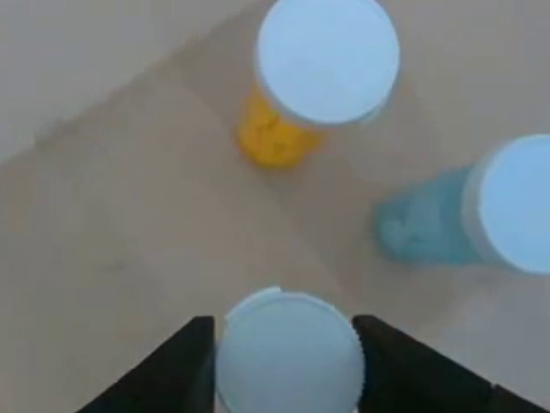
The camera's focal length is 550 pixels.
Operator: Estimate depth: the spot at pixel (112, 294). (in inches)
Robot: Around 5.9 inches
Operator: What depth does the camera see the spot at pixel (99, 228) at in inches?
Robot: Around 5.9 inches
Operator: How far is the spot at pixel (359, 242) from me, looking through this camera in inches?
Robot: Around 6.4 inches
